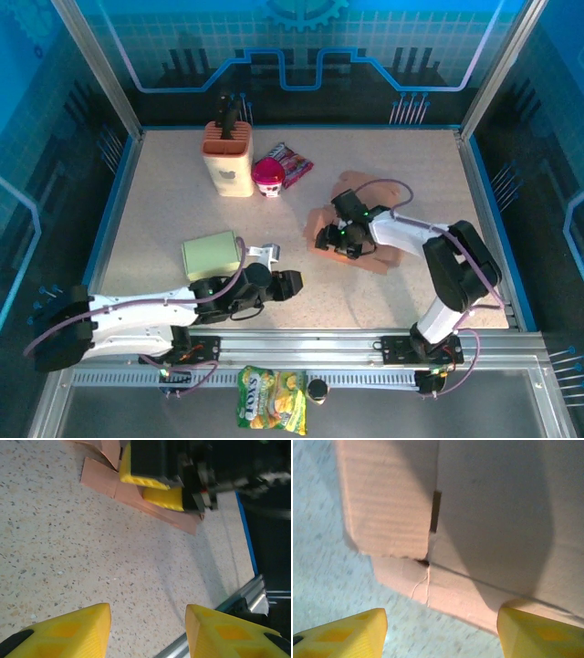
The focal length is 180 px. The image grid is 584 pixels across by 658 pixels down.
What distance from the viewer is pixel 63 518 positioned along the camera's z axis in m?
0.177

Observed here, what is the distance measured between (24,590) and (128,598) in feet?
0.357

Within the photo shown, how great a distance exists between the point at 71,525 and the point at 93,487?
0.056 m

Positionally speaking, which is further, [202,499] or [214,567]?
[214,567]

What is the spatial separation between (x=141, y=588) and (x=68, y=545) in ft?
0.347

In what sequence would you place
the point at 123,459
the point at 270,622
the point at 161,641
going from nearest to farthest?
the point at 123,459, the point at 161,641, the point at 270,622

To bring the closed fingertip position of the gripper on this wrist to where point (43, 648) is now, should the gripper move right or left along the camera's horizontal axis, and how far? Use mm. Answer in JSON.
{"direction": "left", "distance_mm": 35}

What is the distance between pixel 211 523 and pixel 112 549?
277 mm

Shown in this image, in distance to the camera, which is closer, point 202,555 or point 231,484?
point 231,484

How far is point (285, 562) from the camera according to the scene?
55.9cm

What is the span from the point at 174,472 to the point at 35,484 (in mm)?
129

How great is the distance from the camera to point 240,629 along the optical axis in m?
0.067

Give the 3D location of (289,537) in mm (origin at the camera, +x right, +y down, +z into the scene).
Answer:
(450, -34, 546)

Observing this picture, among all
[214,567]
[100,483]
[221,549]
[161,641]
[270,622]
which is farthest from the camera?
[221,549]

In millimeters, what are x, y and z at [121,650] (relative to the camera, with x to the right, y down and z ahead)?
(-27, 113, 195)

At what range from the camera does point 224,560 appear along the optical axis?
1.375 feet

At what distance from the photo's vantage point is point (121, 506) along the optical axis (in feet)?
0.759

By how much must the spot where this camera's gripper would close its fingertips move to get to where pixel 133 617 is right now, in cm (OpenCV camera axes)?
(-1.6, 5.0, 12.1)

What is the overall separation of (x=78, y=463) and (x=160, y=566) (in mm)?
169

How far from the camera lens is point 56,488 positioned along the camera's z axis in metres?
0.178

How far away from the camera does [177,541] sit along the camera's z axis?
0.302 meters

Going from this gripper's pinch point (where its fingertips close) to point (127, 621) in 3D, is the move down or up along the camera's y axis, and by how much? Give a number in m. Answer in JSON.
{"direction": "down", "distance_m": 0.052}

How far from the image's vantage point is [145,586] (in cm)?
23.5

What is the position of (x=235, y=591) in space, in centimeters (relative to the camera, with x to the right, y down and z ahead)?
(21.9, 10.5, 43.0)

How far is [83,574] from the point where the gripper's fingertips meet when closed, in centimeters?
11.0

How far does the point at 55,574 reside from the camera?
0.163 metres

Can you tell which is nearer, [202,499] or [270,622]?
[202,499]
